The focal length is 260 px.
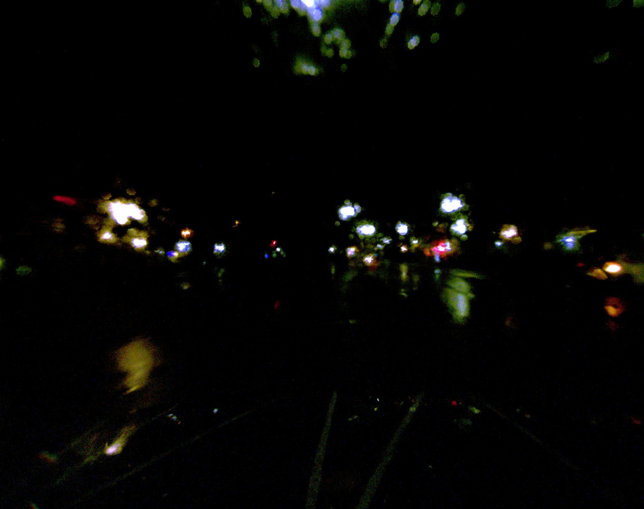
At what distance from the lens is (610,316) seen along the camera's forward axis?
9598 mm

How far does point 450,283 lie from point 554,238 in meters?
52.2

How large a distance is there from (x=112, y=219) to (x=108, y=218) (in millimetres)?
1434

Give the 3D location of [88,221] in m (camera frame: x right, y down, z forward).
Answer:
(-21.52, -2.99, 25.36)

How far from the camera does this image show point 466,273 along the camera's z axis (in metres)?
18.5

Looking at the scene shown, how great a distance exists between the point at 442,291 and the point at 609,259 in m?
6.59

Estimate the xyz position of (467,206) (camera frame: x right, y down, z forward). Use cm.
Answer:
(3542, -1162, 6198)

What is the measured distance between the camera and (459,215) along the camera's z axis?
57448 millimetres

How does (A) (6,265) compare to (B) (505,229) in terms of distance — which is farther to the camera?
(B) (505,229)

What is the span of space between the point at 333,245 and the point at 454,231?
3228cm

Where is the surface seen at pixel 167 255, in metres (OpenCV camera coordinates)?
(-19.99, 0.12, 34.96)

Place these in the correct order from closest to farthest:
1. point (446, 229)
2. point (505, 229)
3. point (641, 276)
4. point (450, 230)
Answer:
1. point (641, 276)
2. point (505, 229)
3. point (446, 229)
4. point (450, 230)

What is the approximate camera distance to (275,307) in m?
8.74

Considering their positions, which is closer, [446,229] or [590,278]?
[590,278]

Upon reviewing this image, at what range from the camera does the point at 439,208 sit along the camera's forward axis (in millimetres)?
68844

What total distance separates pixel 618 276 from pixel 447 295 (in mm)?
7086

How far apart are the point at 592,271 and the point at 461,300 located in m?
6.75

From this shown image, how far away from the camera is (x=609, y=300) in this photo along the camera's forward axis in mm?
7850

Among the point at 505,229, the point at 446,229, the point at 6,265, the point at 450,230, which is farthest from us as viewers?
the point at 450,230

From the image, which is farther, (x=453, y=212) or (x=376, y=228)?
(x=453, y=212)

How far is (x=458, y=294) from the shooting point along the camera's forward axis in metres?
9.73

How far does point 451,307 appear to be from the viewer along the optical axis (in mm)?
7477

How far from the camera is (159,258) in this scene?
41.4 meters
